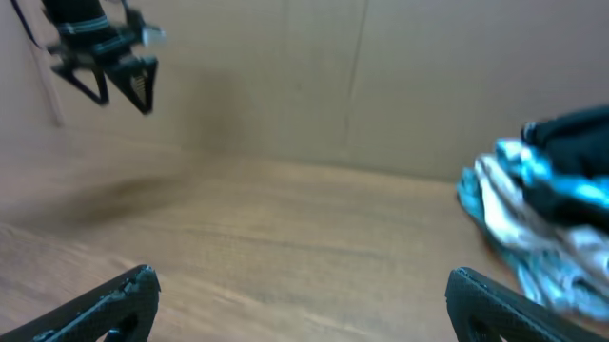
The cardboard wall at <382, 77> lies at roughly 56.2 centimeters from the camera.
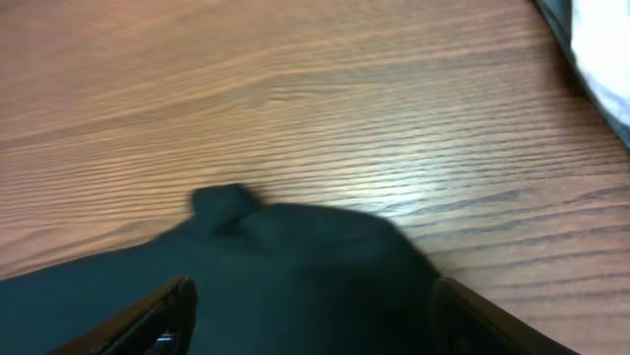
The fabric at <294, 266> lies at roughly 20.6 centimeters from the camera.
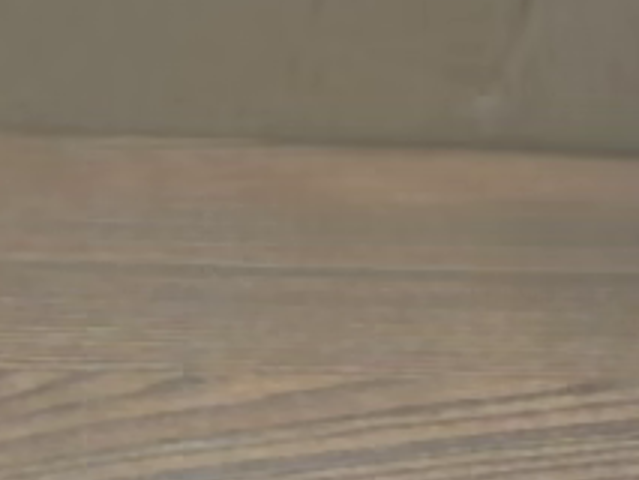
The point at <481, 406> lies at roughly 43.1 centimeters from the camera.
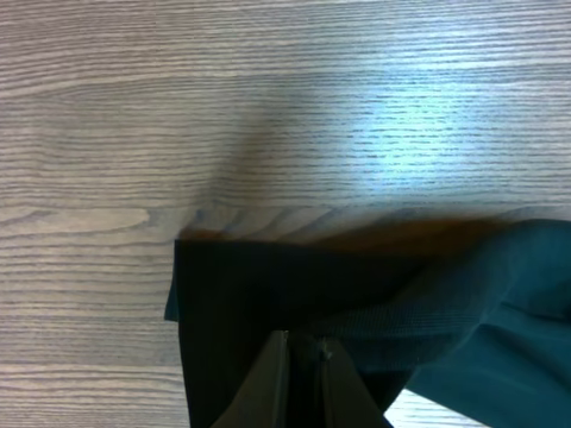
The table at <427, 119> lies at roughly 25.1 centimeters from the camera.
